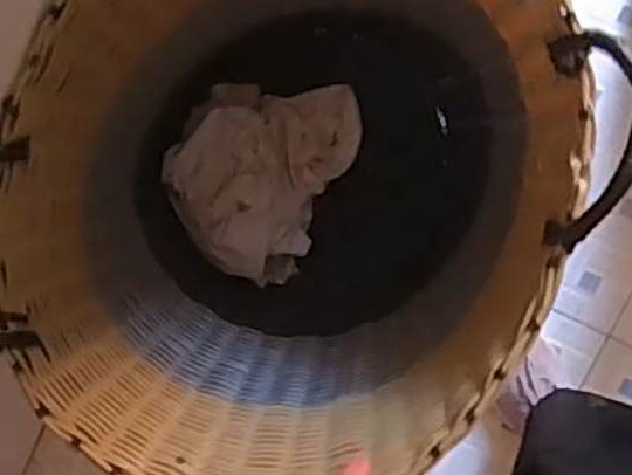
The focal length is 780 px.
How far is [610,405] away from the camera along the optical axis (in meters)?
0.905

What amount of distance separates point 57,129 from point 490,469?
0.718 m

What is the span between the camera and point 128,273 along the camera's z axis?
2.616 ft

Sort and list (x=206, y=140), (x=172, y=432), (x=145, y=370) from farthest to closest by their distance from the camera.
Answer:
(x=206, y=140) → (x=145, y=370) → (x=172, y=432)

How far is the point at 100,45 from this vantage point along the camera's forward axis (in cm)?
60.7

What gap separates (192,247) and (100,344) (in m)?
0.269

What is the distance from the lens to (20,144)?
566 mm

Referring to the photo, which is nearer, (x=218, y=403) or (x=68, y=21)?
(x=68, y=21)

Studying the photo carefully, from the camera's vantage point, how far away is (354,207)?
0.993 meters

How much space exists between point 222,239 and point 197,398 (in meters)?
0.235

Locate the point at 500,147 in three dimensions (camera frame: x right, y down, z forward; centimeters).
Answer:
(18.5, -9.1, 80.7)

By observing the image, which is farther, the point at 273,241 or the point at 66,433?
the point at 273,241

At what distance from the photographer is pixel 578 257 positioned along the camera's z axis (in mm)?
981

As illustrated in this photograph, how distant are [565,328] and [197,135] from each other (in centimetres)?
50.7

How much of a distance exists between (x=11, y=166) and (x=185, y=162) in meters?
0.346

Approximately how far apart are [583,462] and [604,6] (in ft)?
1.717

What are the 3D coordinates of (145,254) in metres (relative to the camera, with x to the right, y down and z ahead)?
(-0.187, 0.019, 0.842)

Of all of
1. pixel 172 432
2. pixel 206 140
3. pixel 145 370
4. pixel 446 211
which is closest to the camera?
pixel 172 432

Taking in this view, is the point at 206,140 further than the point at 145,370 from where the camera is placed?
Yes

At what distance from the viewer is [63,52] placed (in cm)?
56.5

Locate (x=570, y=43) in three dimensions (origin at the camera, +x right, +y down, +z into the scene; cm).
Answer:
(16.5, -12.7, 52.0)

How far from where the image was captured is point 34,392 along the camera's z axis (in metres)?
0.575

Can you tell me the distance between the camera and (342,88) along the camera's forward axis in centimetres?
95.7
